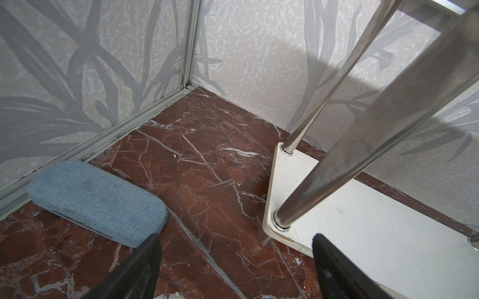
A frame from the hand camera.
Is the grey-blue woven-fabric case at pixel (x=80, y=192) within a radius of 30 centimeters around the gripper fingertips? Write 1 for yes and 0 for no.
1
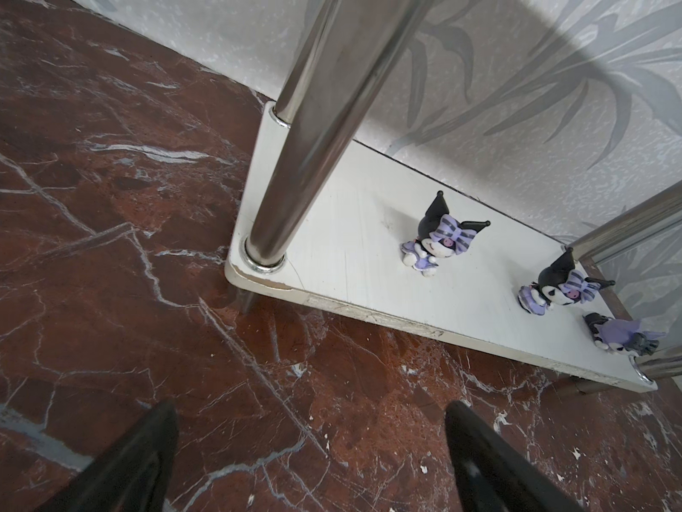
Is the dark figurine at pixel (x=445, y=239) within a radius of 39 centimeters around the gripper fingertips? Write 1 for yes and 0 for no.
1
